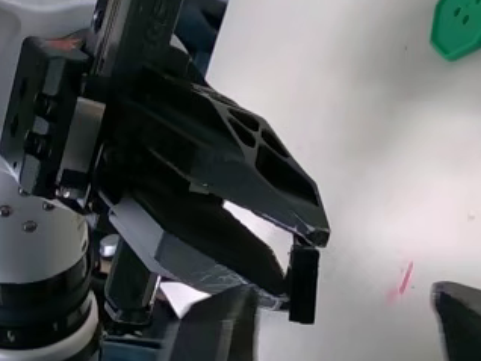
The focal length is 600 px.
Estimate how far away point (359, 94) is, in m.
0.32
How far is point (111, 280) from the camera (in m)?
0.18
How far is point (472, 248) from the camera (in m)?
0.22
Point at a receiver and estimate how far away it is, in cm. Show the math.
Location: (303, 287)
Opposite edges: (298, 322), (304, 246)
Span in pixels = √((304 − 298)² + (322 − 246)²) = 76 px
True span ≈ 1.4 cm
Distance = focal length × true span ÷ span in pixels = 600 × 1.4 ÷ 76 = 11.1 cm
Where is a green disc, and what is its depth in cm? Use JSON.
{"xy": [469, 2], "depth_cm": 24.8}
